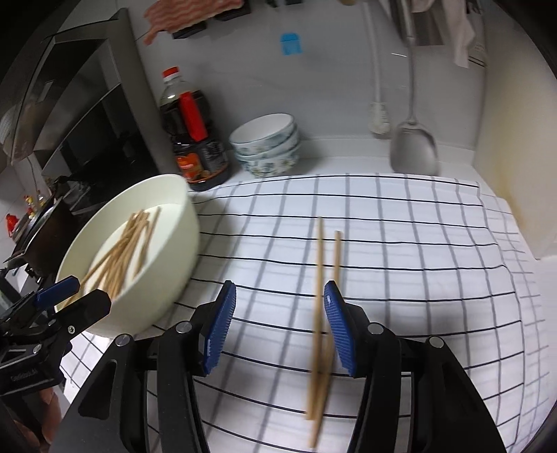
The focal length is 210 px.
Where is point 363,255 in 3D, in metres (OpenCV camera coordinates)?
(0.097, 0.020, 0.235)

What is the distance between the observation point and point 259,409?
5.58 inches

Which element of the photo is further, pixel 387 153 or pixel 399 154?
pixel 387 153

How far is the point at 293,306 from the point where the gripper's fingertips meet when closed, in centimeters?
8.9

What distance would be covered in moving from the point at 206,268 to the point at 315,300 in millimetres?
146

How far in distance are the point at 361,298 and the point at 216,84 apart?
1.487 feet

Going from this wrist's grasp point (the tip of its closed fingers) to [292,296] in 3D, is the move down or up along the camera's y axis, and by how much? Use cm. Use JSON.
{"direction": "down", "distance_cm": 2.5}

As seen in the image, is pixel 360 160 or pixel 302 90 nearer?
pixel 302 90

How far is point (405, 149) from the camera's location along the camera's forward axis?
28.0cm

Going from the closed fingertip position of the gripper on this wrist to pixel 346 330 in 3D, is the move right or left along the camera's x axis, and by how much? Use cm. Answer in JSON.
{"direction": "right", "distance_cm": 2.5}

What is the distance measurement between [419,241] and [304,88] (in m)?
0.325

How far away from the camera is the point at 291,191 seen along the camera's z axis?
322 millimetres

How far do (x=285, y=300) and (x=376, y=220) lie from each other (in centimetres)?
16.0

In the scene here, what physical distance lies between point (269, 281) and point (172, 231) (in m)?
0.118

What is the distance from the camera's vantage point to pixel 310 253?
25.2cm

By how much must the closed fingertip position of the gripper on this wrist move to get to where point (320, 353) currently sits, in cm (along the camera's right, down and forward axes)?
(3.5, 6.7, 4.0)

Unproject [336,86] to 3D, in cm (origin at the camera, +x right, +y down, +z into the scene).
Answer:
(10.4, -27.5, 31.1)

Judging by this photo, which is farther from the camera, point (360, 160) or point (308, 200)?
point (360, 160)

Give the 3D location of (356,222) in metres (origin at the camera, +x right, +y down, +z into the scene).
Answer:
(0.102, -0.020, 0.271)

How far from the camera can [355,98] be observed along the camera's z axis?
1.045 ft

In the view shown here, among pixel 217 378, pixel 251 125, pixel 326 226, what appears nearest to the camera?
pixel 217 378

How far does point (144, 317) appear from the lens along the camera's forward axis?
191mm

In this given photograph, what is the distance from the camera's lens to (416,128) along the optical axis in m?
0.271

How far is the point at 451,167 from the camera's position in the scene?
327 millimetres

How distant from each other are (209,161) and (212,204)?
0.301 feet

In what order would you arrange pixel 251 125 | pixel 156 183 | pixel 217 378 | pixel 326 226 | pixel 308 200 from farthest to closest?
1. pixel 251 125
2. pixel 156 183
3. pixel 308 200
4. pixel 326 226
5. pixel 217 378

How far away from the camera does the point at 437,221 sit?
0.241 meters
